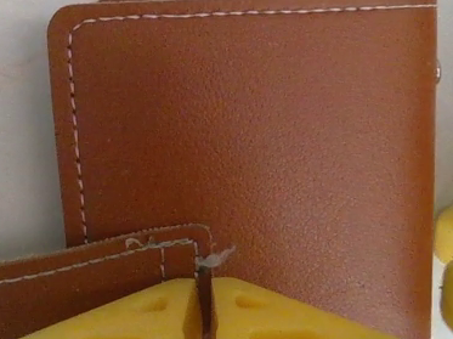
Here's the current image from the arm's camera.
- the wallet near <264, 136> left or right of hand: right
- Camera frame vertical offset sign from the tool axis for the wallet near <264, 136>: up
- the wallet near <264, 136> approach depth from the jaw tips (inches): 0.3
